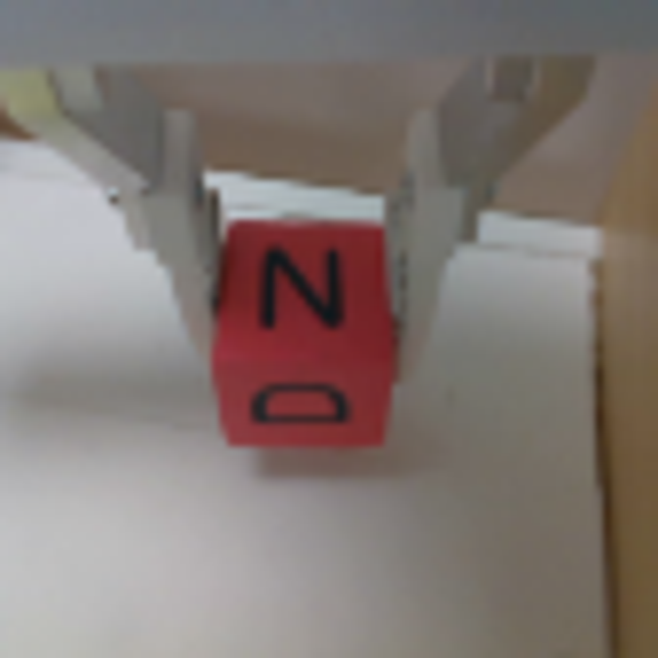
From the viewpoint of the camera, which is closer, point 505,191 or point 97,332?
point 97,332

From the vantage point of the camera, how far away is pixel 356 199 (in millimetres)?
247

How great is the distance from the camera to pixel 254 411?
0.19 meters

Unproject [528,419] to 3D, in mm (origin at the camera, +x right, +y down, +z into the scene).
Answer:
(50, 23, 215)

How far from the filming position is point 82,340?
219 millimetres

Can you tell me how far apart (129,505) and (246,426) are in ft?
0.11

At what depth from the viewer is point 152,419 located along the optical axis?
0.21m

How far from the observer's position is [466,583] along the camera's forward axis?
18.9 centimetres

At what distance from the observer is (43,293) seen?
0.23 metres

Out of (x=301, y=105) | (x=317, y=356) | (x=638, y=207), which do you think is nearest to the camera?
(x=317, y=356)

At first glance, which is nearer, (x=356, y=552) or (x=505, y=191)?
(x=356, y=552)

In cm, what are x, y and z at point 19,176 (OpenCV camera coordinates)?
(-9.6, -4.7, 25.2)

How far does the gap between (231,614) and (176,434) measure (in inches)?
1.83

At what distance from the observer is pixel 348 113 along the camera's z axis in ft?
1.14

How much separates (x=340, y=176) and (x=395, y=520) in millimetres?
219

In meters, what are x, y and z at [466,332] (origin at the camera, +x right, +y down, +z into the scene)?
(0.036, 0.001, 0.229)

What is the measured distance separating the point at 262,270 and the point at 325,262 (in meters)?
0.01

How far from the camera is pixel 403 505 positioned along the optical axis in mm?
200

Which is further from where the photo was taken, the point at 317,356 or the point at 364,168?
the point at 364,168

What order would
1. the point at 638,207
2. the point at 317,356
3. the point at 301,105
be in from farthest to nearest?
1. the point at 301,105
2. the point at 638,207
3. the point at 317,356

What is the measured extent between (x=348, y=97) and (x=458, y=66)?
1.83 inches

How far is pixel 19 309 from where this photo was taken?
0.736 ft
